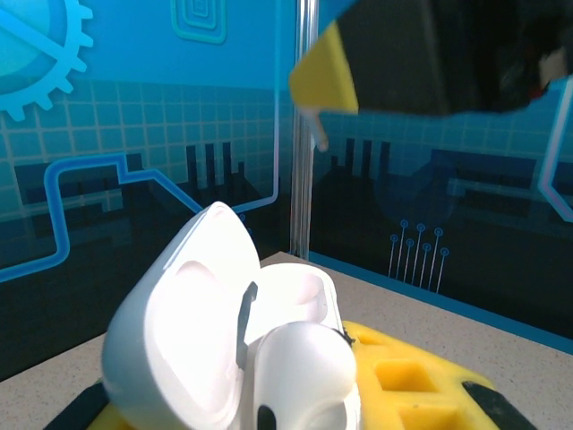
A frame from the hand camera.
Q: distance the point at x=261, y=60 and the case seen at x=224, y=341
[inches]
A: It comes to 29.8 inches.
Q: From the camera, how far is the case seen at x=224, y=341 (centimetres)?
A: It's about 6.7 centimetres away.
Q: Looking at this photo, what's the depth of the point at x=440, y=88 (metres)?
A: Looks like 0.127 metres.
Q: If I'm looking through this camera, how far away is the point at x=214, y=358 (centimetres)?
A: That's 6.1 centimetres.
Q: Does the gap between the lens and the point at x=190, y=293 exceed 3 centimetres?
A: Yes
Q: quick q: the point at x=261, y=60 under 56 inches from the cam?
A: Yes
